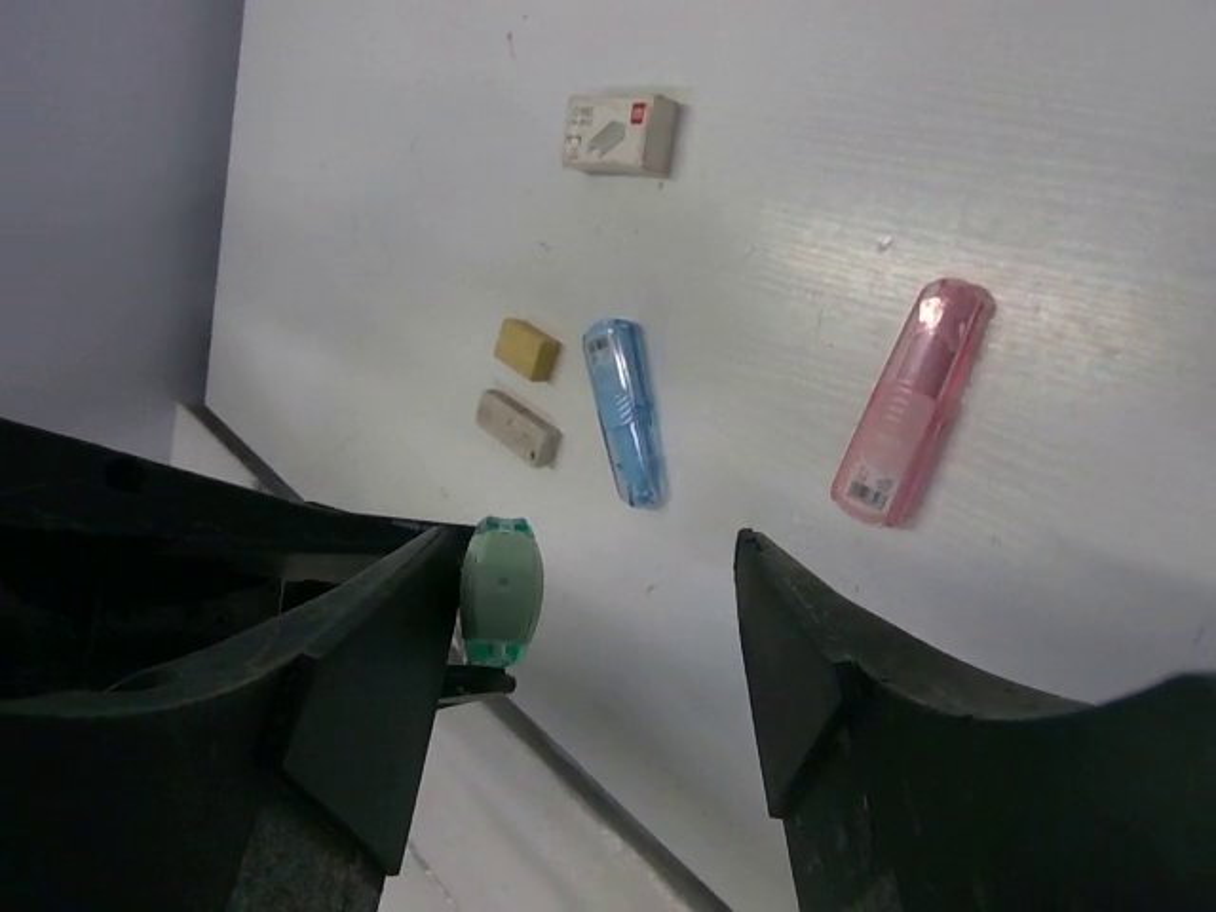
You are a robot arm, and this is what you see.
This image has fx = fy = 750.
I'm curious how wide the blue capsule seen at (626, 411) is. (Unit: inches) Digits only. 1.0
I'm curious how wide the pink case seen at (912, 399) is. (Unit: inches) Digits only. 1.1
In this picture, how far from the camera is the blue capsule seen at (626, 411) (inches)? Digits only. 12.9
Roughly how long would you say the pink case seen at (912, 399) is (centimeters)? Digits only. 8.5
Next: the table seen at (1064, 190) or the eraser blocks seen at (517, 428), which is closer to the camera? table
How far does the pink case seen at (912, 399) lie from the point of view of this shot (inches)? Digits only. 9.7
